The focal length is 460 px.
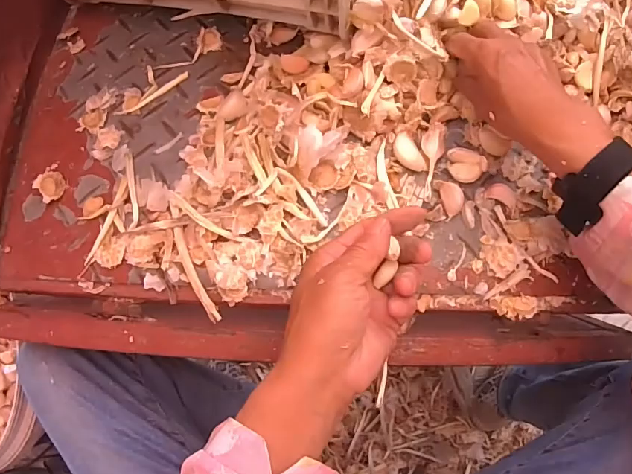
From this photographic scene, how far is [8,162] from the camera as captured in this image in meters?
0.340

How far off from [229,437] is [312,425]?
48 millimetres

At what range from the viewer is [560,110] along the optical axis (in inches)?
10.45

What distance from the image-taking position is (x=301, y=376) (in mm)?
237

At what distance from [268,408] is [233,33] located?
0.333 m

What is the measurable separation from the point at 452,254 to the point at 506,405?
0.355m

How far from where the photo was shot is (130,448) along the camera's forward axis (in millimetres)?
350

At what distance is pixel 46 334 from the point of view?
319 mm

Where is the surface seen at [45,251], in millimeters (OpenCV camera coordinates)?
(-228, 9, 337)

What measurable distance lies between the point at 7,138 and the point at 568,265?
1.633 feet

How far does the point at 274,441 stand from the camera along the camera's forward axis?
23.0 centimetres

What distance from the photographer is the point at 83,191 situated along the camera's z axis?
0.351m

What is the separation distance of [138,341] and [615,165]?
14.03 inches

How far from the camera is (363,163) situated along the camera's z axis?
13.90 inches

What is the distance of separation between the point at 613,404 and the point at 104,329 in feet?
1.388

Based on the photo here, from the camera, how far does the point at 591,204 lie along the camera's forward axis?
0.255 m

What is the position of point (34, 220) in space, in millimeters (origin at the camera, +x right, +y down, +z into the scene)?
(-244, -18, 343)

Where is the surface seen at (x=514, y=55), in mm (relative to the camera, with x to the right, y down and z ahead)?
(139, -132, 287)
